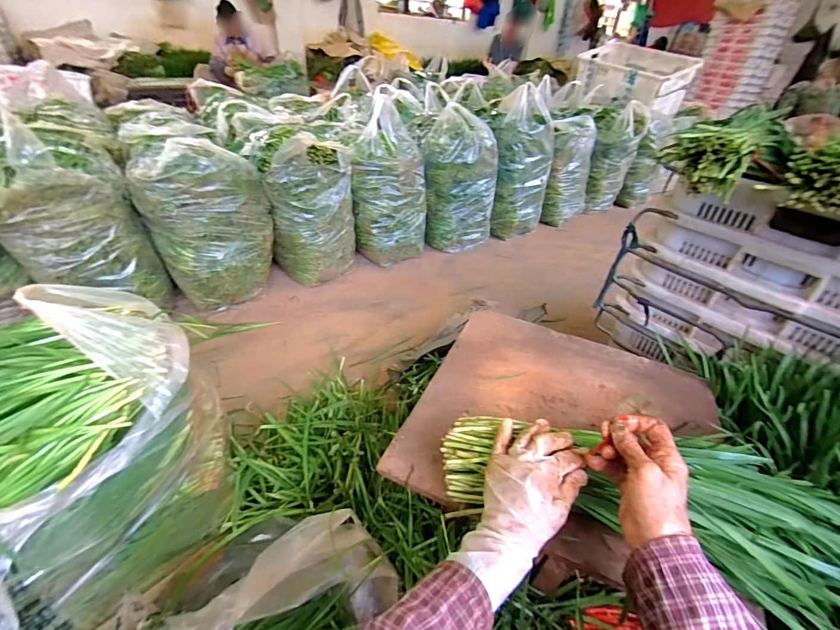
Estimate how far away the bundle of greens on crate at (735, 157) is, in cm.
64.9
